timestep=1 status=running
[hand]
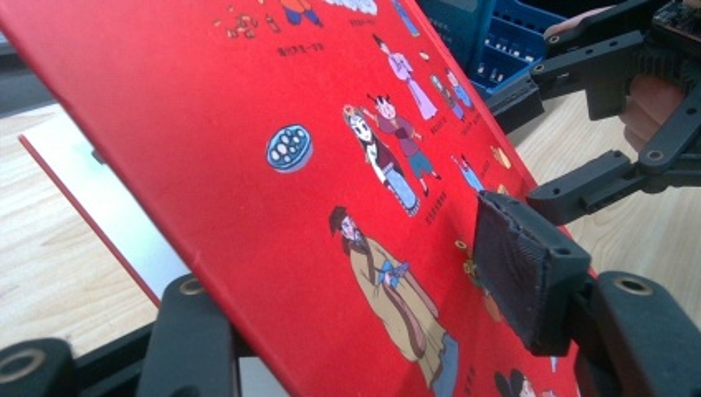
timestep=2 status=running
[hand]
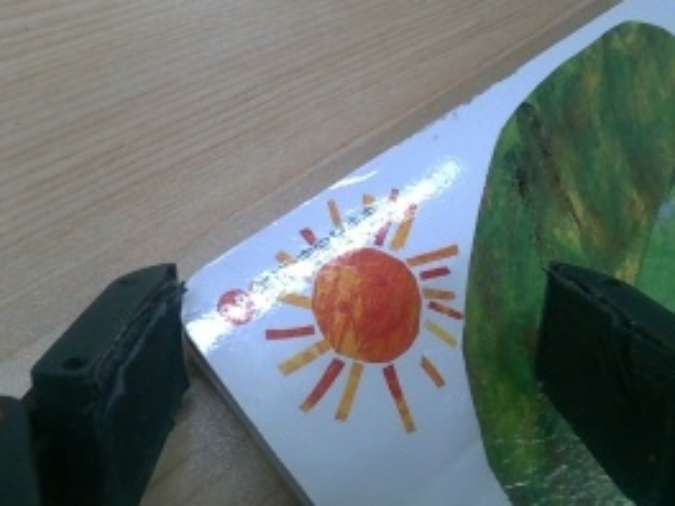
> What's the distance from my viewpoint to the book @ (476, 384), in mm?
100 mm.
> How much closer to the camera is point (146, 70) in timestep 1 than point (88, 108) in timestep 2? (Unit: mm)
70 mm.
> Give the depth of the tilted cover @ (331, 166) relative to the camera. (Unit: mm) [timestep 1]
83 mm.
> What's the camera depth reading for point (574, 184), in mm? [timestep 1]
156 mm.
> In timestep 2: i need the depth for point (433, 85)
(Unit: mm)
160 mm.
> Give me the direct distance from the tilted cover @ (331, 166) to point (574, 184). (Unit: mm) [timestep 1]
125 mm.
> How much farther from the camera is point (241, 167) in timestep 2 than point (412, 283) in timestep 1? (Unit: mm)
50 mm.
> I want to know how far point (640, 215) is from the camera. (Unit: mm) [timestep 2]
130 mm.
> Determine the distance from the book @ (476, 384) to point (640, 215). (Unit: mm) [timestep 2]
62 mm.
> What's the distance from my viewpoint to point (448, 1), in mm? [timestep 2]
175 mm.
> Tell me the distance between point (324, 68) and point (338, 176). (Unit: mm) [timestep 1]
32 mm.
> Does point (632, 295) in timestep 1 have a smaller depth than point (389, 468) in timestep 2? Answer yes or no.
Yes.
